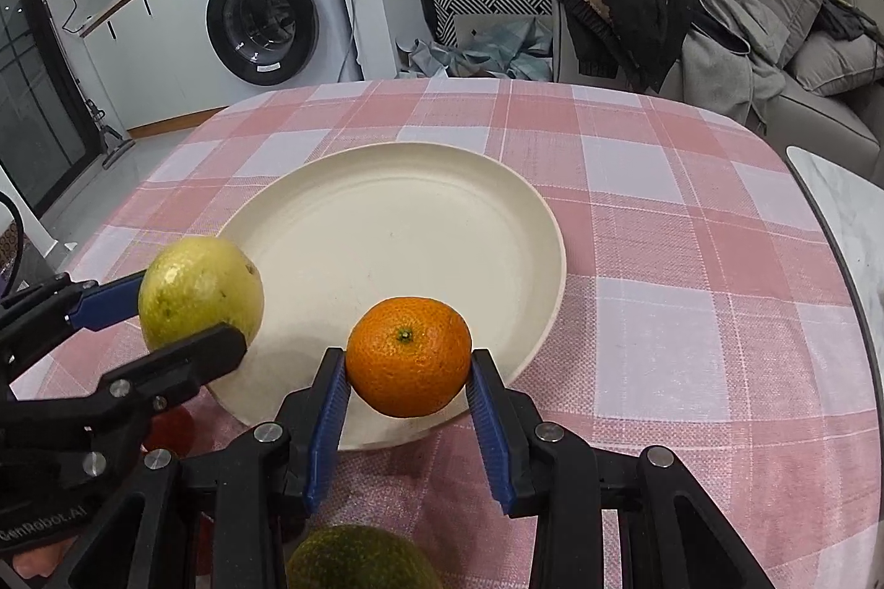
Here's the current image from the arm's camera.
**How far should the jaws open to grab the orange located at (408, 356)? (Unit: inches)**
Approx. 1.5 in.

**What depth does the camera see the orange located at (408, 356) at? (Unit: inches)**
Approx. 4.1 in.

